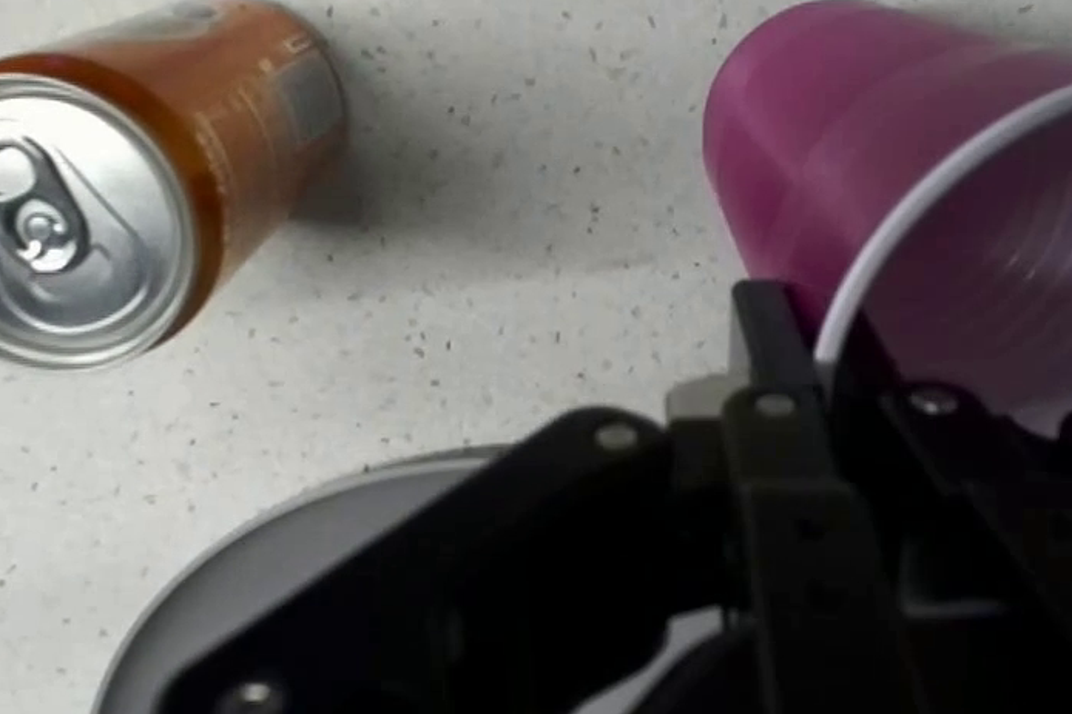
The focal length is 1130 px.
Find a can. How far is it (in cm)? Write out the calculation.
Pixel: (108, 161)
Opposite edges: (74, 37), (169, 335)
Size in the image = √((169 − 74)² + (335 − 37)²) = 313 px
Real size ≈ 5.5 cm
Distance from the camera = focal length × real size ÷ size in the image = 1130 × 5.5 ÷ 313 = 19.9 cm
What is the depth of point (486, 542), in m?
0.104
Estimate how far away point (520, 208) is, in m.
0.297
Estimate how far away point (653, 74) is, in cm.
28.6
